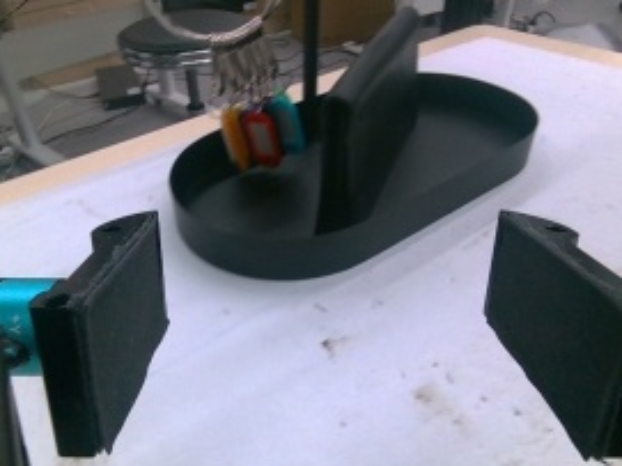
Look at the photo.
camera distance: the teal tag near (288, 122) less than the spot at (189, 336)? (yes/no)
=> no
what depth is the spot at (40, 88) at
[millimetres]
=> 2224 mm
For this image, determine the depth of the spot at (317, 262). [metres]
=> 0.279 m
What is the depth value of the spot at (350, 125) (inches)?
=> 10.2 in
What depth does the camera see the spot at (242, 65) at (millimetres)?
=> 324 mm
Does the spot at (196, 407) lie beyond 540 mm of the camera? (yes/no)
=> no
